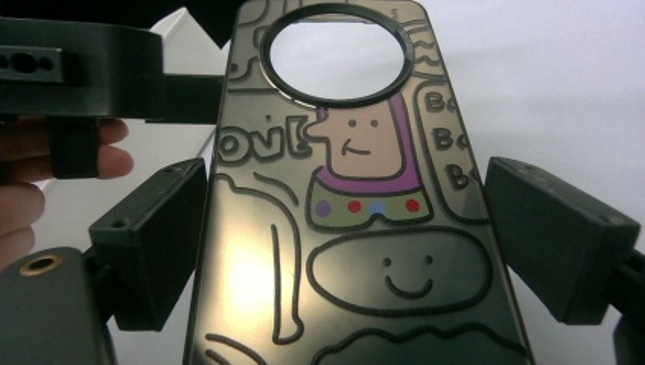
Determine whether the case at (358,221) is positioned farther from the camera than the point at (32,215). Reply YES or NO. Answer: NO
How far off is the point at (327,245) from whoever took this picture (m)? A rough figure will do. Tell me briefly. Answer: The distance between the lens and the point at (327,245) is 0.08 metres.
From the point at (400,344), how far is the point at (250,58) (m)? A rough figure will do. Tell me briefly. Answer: The point at (400,344) and the point at (250,58) sit about 0.09 metres from each other.
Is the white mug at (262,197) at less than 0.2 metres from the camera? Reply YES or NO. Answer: There isn't a white mug in this view.
